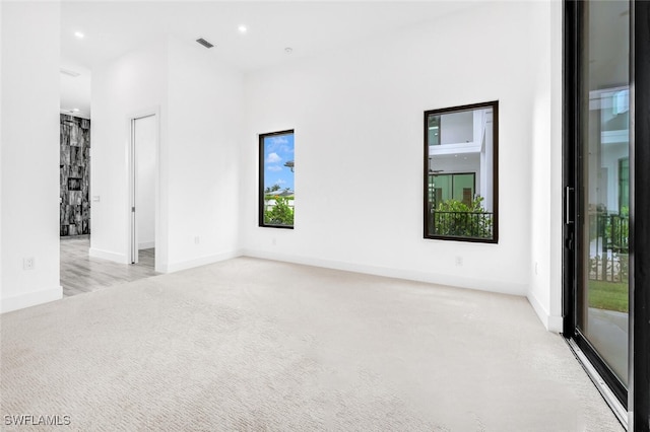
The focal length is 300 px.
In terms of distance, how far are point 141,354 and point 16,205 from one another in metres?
2.09

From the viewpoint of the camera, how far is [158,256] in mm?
4301

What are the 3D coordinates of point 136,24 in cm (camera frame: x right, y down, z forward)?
(-248, -252, 397)

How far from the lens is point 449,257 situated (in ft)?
12.1

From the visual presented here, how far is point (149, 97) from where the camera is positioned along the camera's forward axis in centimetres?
440

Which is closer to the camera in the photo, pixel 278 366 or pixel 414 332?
pixel 278 366

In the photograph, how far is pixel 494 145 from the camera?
11.2ft

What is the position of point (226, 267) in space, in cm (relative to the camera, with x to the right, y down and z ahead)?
(-149, 78, 459)

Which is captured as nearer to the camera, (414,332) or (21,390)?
(21,390)

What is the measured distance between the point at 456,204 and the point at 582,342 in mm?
2324

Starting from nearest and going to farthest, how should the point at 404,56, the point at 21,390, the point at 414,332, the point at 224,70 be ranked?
the point at 21,390
the point at 414,332
the point at 404,56
the point at 224,70

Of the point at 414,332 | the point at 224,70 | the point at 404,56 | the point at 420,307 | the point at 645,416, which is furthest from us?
the point at 224,70

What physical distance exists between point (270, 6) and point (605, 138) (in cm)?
359

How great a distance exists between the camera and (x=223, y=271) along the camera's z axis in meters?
4.34

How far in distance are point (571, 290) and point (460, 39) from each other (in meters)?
2.99

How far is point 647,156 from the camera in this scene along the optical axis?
3.93 feet

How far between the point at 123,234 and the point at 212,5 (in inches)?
140

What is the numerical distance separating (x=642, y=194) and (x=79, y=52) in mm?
6582

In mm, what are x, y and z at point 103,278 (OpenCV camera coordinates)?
(-2860, 805, 3896)

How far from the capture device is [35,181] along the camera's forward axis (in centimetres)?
291

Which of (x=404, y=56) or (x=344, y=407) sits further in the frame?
(x=404, y=56)

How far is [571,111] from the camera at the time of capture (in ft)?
7.50

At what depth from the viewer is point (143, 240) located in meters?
6.24
